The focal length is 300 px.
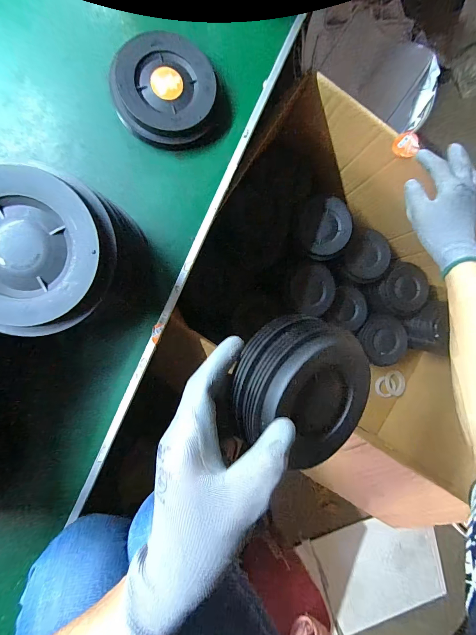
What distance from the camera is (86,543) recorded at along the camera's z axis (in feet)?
0.935

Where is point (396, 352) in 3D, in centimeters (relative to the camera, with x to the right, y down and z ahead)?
(37.8, 8.4, 72.4)

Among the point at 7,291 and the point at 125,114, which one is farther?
the point at 125,114

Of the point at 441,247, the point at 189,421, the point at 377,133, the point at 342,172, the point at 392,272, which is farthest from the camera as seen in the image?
the point at 392,272

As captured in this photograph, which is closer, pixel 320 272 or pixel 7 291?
pixel 7 291

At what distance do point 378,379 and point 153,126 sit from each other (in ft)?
2.542

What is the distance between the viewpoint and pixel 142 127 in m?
0.345

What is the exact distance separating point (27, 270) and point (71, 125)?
24.1 centimetres

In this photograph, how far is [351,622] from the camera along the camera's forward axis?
1.137 m

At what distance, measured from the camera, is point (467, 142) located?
50.71 inches

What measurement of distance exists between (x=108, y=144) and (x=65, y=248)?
8.29 inches

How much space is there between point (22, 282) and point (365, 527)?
1467mm

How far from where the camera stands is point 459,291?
1.172 feet

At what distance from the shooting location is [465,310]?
0.345 metres

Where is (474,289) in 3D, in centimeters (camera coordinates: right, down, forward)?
(26.8, -3.2, 34.3)

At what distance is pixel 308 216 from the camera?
22.85 inches

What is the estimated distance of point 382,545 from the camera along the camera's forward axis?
46.38 inches

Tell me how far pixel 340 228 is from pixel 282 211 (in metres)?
0.122

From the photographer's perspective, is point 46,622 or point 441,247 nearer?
point 46,622

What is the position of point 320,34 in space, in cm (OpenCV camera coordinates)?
(22.3, -76.1, 81.4)

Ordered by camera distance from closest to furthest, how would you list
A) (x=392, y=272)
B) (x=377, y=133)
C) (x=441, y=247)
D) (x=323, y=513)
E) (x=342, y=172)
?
(x=441, y=247) < (x=377, y=133) < (x=342, y=172) < (x=392, y=272) < (x=323, y=513)

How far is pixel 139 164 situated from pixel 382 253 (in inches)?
21.38

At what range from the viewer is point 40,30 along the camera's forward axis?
345 mm
